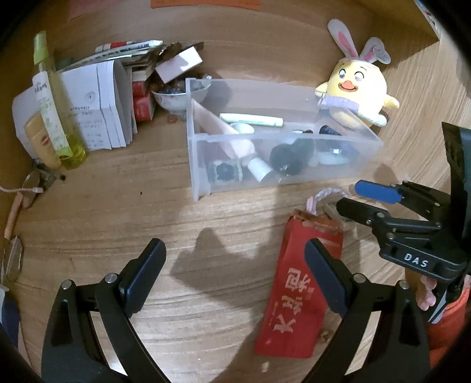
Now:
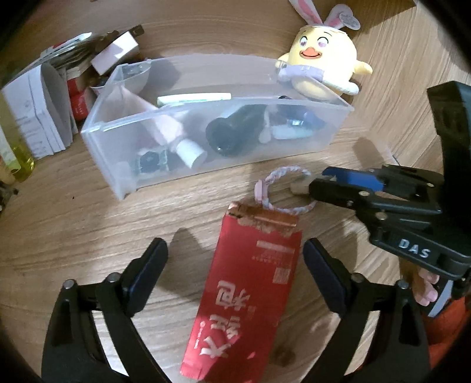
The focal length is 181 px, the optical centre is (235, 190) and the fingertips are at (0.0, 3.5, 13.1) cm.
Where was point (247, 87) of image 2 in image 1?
[293, 113]
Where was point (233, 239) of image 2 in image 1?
[299, 236]
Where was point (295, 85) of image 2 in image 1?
[332, 114]
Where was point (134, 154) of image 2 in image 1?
[211, 163]
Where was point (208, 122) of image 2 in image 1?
[273, 146]
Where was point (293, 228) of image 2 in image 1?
[338, 229]
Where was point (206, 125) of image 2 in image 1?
[271, 148]
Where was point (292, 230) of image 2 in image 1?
[337, 231]
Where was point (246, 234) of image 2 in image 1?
[308, 233]
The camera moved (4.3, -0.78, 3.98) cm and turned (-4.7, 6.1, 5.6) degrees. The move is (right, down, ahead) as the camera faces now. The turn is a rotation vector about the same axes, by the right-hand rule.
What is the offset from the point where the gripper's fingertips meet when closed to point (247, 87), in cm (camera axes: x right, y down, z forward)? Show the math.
In image 1: (293, 113)
Lens distortion: too large to triangulate
Depth ≈ 26.7 cm
Right of the camera ≈ 2.1 cm
Down from the camera ≈ -17.1 cm
From the fingertips = (right, down, depth) - fingertips = (2.1, -17.1, 26.7) - (0.0, 3.5, 13.1) = (2.1, -20.6, 13.6) cm
Is that point where the fingertips would close? no
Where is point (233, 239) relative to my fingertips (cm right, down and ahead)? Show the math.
In image 1: (299, 236)
Lens distortion: too large to triangulate
Depth ≈ 11.2 cm
Right of the camera = (x - centre x) × depth / focal length = (233 - 235) × 11.2 / 181 = -0.1 cm
Down from the camera = (y - centre y) × depth / focal length = (239 - 190) × 11.2 / 181 = 3.0 cm
From the fingertips = (right, down, depth) - fingertips = (-0.1, 3.0, 11.2) - (0.0, 3.5, 13.1) = (-0.1, -0.5, -1.9) cm
Is that point where the fingertips would close? yes
